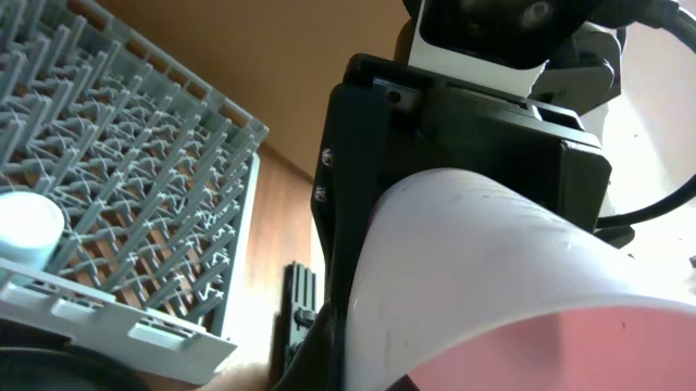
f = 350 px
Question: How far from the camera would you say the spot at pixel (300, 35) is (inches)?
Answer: 29.0 in.

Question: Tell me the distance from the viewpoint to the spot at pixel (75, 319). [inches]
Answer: 13.3 in.

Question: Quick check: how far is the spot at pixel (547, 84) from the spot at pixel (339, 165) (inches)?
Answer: 6.0 in.

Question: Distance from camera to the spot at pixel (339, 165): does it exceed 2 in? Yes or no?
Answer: Yes.

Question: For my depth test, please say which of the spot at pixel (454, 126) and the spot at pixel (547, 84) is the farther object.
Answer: The spot at pixel (547, 84).

